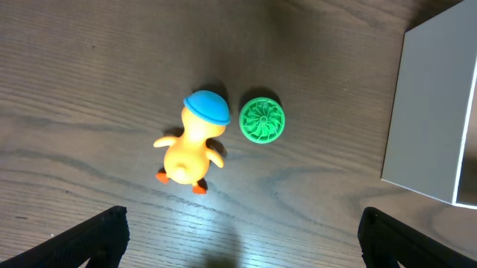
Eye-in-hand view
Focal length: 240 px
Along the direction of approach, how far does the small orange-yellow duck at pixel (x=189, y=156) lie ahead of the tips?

0.147 m

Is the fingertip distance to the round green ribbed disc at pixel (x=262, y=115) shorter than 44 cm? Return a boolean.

True

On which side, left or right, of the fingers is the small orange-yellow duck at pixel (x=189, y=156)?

Left

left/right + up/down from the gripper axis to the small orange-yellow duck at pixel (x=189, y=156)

Left by 0.052 m / down by 0.060 m

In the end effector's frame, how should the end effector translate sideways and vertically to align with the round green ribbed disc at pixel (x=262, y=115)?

Right by 0.025 m / down by 0.027 m

